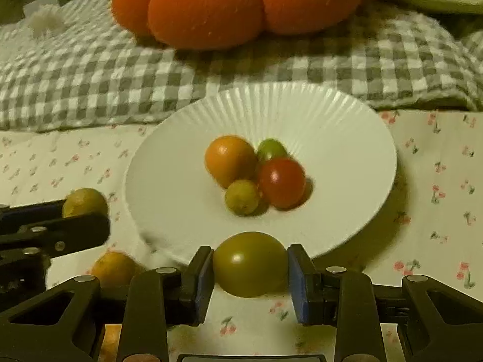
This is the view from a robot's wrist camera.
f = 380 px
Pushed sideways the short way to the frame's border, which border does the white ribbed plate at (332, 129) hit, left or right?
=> right
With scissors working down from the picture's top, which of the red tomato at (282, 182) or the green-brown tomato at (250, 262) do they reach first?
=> the red tomato
